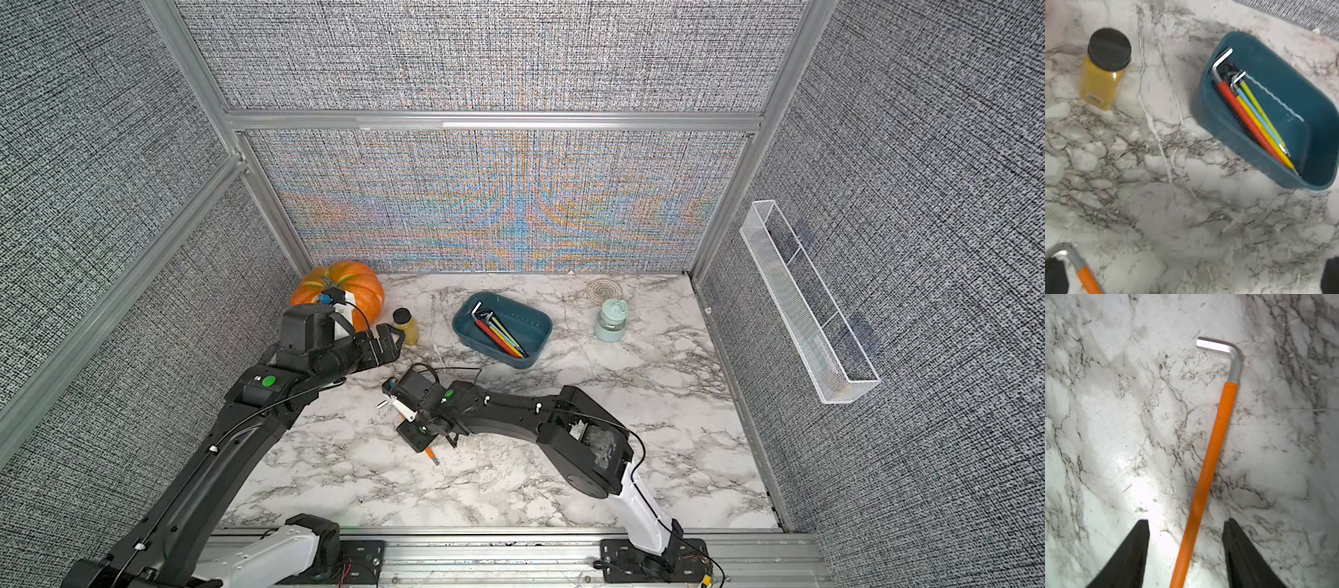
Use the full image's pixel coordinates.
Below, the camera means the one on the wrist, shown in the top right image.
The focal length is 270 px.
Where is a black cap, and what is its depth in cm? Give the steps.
Position in the image: (1110, 47)
Endpoints: (1088, 45), (1130, 54)
Size in the image = √((1130 - 1088)² + (54 - 45)²) = 43 px
Physical size ≈ 4.1 cm
Depth = focal length × physical size / size in the image = 270 × 4.1 / 43 = 25.7 cm
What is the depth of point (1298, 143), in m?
0.471
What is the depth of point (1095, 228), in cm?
30.7
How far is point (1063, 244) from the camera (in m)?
0.290
